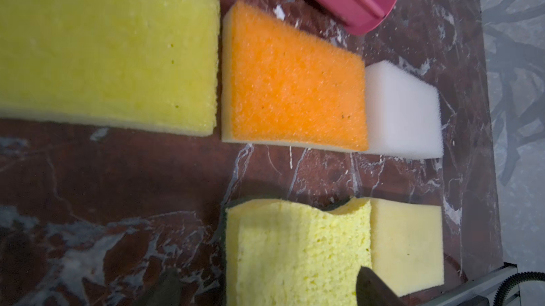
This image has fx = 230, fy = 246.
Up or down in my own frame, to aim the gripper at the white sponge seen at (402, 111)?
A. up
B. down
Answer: A.
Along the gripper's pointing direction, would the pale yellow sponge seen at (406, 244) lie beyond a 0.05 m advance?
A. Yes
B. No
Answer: A.
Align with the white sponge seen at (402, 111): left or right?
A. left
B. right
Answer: B.
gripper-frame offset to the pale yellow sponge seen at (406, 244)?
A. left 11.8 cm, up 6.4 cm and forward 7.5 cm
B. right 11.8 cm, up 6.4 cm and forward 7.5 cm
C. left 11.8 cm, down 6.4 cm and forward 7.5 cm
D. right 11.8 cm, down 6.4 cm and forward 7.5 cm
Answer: D.
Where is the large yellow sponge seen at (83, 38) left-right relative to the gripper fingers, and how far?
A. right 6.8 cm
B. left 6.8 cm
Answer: B.
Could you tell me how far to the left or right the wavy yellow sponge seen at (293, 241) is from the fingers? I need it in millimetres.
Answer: right 15 mm
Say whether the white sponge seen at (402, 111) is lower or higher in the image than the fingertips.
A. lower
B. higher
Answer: B.
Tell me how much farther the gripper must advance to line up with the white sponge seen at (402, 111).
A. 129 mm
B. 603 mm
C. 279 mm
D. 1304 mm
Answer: A.
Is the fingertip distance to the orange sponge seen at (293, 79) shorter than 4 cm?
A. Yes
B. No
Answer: B.
